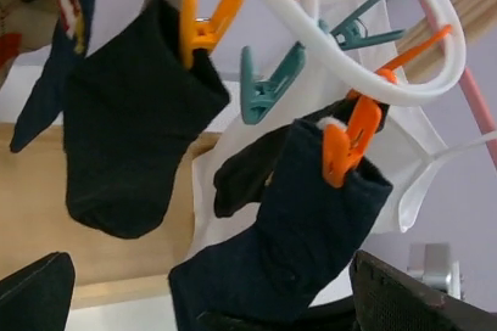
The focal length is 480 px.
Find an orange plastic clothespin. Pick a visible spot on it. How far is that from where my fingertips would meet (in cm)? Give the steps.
Where the fingertips would meet: at (206, 264), depth ≈ 14.9 cm
Orange plastic clothespin: at (199, 32), depth ≈ 25.5 cm
Forward = object depth − fingertip depth = 25.5 − 14.9 = 10.6 cm
Right of the fingertips ≈ -0.3 cm
Down from the fingertips ≈ -11.1 cm
Distance = √(forward² + right² + down²) = √(10.6² + (-0.3)² + (-11.1)²) = 15.4 cm
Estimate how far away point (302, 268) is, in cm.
30.5
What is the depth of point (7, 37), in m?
0.403
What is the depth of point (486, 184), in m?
0.733
